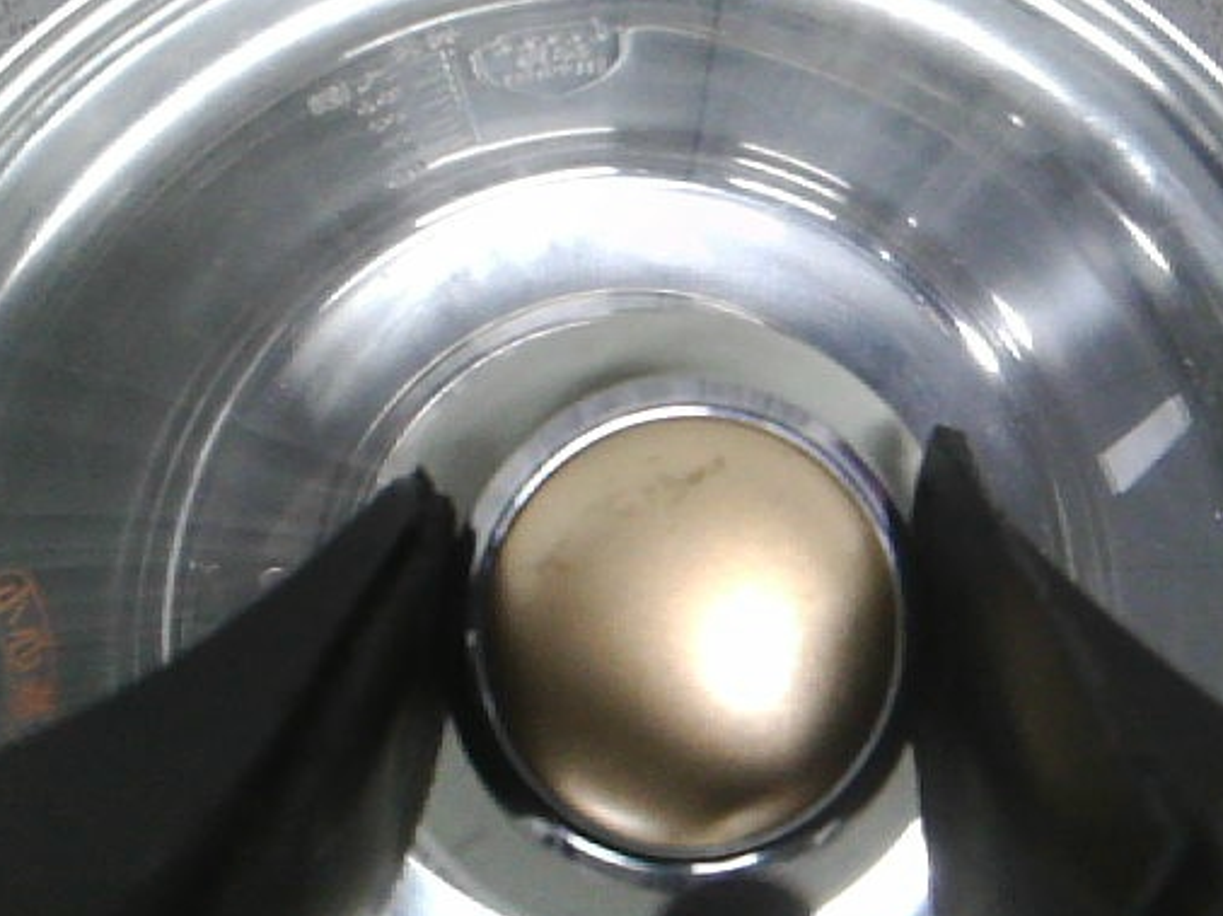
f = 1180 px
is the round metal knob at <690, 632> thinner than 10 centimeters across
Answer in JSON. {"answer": true}
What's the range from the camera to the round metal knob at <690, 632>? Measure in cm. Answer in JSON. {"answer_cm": 10.5}
